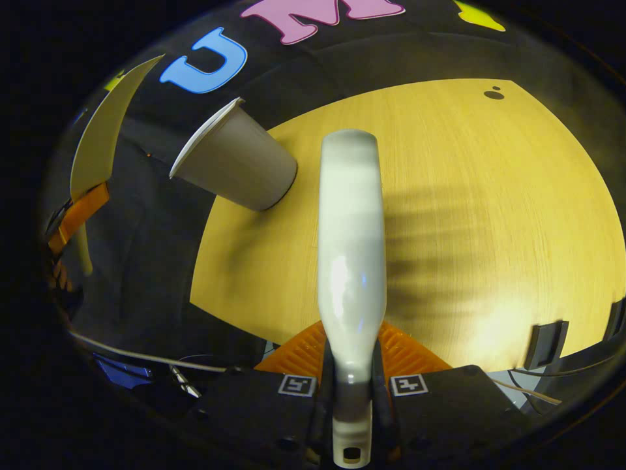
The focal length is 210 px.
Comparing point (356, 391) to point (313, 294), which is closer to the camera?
point (356, 391)

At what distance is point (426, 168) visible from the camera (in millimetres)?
296

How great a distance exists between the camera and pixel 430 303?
22.7 centimetres

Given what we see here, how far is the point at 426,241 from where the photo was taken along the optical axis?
26.0 centimetres

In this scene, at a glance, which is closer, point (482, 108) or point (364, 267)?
point (364, 267)

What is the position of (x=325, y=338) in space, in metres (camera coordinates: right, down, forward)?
(0.005, 0.067, 0.106)

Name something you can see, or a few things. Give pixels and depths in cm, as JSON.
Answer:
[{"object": "garbage bin", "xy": [233, 166], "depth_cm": 35.5}, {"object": "table", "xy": [480, 215], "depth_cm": 22.2}, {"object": "broom", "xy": [350, 241], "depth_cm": 9.7}]

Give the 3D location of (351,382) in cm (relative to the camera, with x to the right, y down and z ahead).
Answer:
(1.6, 8.6, 8.1)

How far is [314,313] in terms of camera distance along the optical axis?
1.065 feet

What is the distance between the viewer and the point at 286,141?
0.59 meters

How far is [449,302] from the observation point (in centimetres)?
21.3

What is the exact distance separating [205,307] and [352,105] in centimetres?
80.7

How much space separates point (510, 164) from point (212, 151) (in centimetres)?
50.4

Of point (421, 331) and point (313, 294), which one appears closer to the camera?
point (421, 331)

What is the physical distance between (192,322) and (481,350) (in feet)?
3.80

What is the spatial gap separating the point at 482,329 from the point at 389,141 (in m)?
0.41

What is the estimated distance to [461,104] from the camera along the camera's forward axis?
0.953 ft

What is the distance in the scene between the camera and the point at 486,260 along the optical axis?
0.657ft
